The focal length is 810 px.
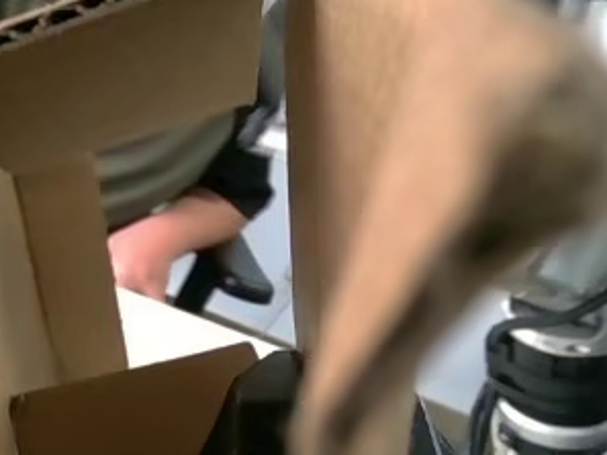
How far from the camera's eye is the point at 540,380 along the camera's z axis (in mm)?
346

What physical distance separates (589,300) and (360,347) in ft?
0.888

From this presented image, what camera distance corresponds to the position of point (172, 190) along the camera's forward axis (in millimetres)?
919

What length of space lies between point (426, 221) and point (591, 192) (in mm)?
11

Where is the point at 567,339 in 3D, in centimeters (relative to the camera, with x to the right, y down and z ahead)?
(10.7, 4.6, 33.5)

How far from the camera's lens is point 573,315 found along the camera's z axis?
0.322 m

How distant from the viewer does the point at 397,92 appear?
0.068 m

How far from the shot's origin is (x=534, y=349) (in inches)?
13.45

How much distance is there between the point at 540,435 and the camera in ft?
1.160

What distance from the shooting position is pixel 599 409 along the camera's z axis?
0.347 meters

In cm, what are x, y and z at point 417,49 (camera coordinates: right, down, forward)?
(0.9, -1.4, 6.5)

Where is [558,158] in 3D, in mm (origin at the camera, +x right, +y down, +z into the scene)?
(15, -4, 50)

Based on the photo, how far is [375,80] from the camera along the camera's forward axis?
0.074 m

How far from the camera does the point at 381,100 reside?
0.073 meters
